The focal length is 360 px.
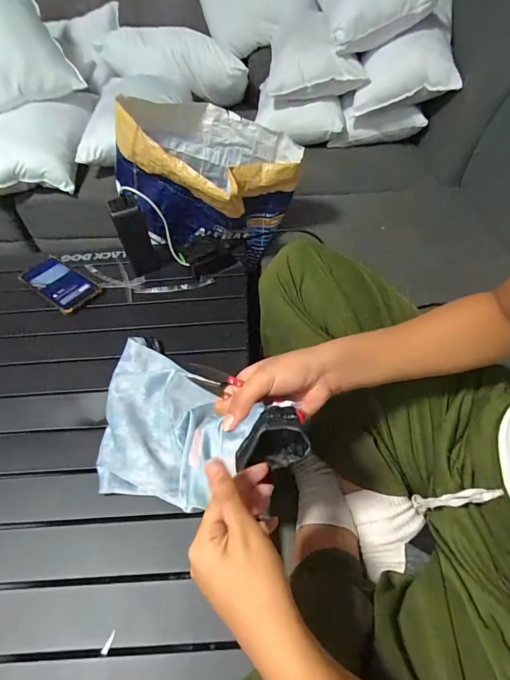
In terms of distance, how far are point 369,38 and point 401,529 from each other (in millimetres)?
1058

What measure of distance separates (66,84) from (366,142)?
86.5cm

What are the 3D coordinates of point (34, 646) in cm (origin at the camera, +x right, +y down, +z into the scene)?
(-21.0, 29.2, 34.6)

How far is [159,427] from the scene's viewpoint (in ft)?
1.566

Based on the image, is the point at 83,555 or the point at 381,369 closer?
the point at 381,369

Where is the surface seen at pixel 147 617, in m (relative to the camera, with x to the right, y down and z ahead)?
(-0.106, 0.275, 0.361)

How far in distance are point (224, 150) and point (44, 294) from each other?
1.490 ft

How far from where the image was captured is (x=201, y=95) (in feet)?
4.093

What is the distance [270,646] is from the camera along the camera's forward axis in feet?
0.689

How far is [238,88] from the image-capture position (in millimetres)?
1207

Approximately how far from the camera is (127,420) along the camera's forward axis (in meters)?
0.471

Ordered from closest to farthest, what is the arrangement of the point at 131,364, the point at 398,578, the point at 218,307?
the point at 398,578 → the point at 131,364 → the point at 218,307

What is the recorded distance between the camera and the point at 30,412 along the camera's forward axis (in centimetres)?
51.1

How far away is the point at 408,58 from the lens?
0.898 m

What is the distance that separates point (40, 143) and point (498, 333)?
1.120 meters

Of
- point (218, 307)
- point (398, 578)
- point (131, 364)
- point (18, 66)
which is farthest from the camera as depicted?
point (18, 66)

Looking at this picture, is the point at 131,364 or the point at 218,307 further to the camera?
the point at 218,307

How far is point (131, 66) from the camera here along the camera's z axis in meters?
1.141

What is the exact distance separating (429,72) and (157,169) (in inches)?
29.62

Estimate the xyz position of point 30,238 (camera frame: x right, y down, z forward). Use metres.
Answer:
(-0.655, -0.296, 1.063)

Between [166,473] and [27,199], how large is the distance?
0.934m

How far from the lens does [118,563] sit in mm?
390
